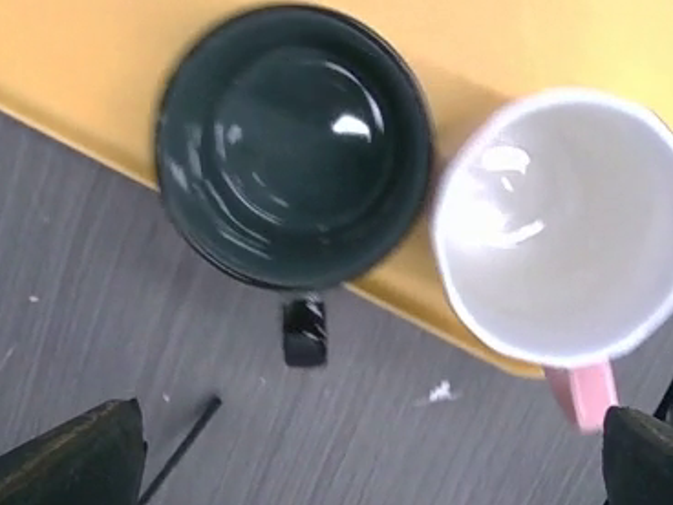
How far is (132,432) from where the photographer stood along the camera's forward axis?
0.143 m

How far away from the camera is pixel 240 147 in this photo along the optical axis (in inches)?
13.13

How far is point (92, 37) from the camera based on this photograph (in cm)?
33.7

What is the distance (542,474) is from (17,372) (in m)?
0.252

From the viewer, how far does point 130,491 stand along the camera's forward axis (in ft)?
0.463

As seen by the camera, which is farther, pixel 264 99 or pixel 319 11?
pixel 264 99

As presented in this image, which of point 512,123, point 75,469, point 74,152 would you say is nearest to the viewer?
point 75,469

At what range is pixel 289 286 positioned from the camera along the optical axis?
265 millimetres

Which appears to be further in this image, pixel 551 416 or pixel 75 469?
pixel 551 416

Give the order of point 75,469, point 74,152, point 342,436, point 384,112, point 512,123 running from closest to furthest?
point 75,469 → point 512,123 → point 384,112 → point 74,152 → point 342,436

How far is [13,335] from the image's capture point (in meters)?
0.363

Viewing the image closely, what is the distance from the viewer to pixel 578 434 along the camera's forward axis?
36.9 centimetres

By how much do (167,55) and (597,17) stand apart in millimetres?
179

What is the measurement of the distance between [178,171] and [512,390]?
0.192 metres

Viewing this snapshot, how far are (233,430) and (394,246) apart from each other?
0.155 meters

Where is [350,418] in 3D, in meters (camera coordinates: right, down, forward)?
(0.007, 0.078, 0.369)

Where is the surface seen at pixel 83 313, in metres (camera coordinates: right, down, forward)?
(-0.113, 0.028, 0.361)

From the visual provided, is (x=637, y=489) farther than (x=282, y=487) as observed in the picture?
No

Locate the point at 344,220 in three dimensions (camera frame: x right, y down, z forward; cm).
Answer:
(0.4, -1.3, 33.6)

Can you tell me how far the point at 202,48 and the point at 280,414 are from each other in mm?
182

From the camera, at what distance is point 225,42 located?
25.4 cm

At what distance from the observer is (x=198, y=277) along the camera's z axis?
1.170 feet

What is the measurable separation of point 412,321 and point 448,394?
4.1 cm
